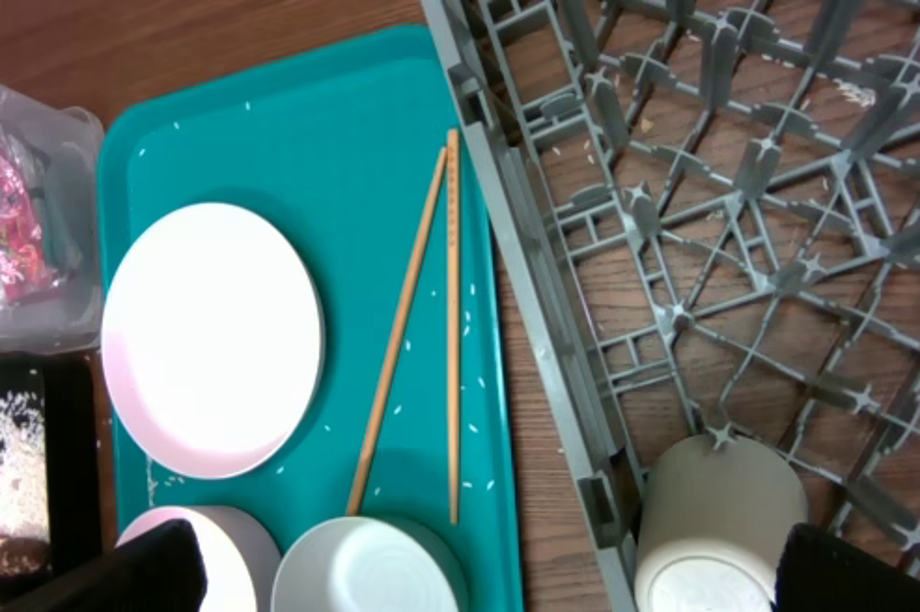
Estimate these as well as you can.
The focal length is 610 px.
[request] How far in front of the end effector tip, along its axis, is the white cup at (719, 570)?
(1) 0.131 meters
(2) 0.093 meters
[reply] 2
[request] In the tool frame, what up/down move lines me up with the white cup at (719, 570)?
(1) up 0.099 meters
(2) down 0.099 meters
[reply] 2
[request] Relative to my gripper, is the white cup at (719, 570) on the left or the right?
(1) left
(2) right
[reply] 2
